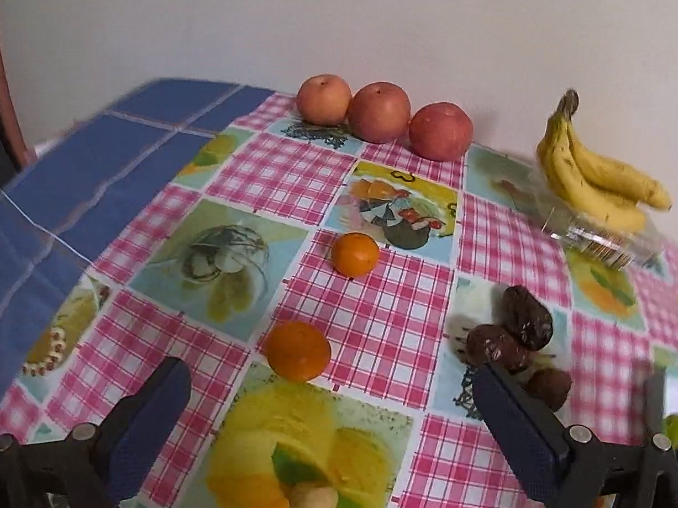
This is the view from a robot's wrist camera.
What's the grasp width for the small orange? Measure in metres.
0.038 metres

Distance of the small orange from the lens? Measure in metres.
0.193 metres

